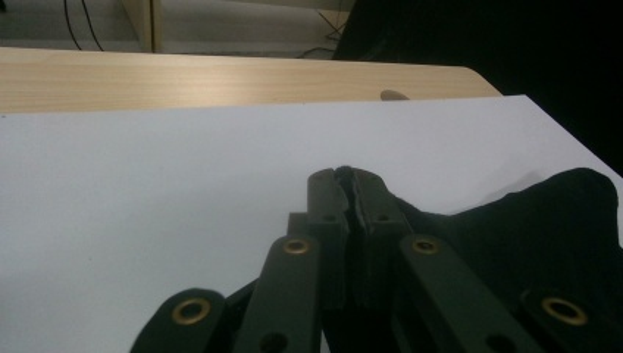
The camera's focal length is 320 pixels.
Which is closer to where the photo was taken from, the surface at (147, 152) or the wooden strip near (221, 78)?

the surface at (147, 152)

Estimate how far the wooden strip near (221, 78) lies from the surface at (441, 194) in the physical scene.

22.8 cm

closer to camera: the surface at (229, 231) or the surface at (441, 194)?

the surface at (229, 231)

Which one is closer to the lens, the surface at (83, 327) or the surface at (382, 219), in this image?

the surface at (382, 219)

